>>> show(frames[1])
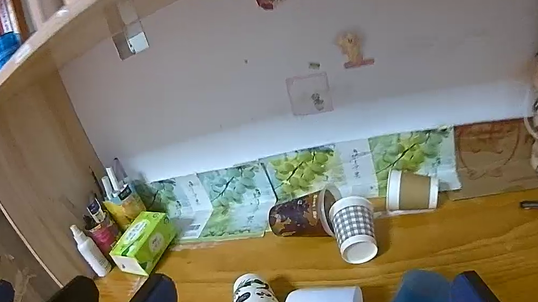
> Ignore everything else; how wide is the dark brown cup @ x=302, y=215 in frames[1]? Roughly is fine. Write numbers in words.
Six centimetres
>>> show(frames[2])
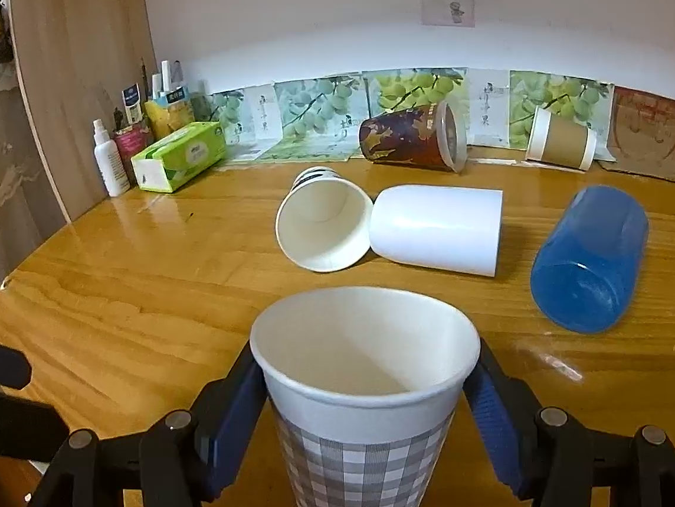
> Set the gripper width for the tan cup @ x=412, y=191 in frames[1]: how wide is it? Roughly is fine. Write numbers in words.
Eight centimetres
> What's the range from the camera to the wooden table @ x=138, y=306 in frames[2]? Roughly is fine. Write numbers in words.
Twenty-six centimetres
